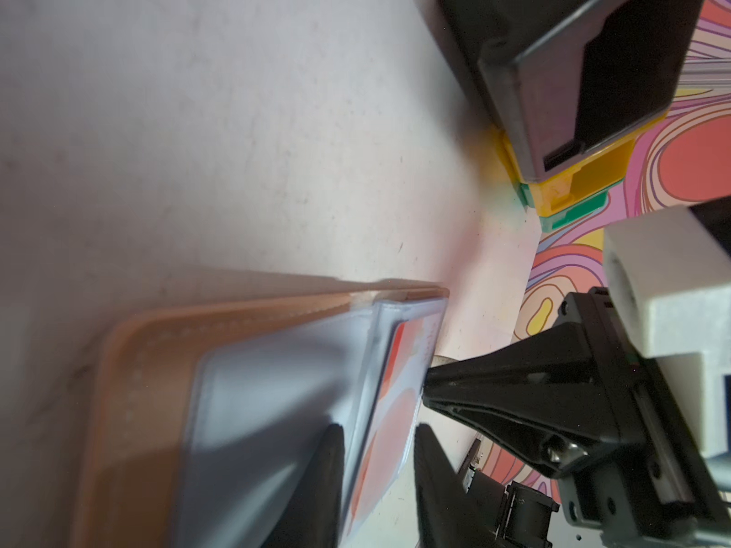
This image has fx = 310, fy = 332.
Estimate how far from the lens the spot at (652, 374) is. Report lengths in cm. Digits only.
12.6
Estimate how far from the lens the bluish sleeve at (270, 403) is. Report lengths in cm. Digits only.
7.4
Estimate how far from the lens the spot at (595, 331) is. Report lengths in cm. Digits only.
14.2
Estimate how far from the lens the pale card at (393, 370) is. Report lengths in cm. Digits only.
12.3
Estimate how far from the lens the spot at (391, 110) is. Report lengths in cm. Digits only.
8.5
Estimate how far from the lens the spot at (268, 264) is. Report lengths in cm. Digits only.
6.7
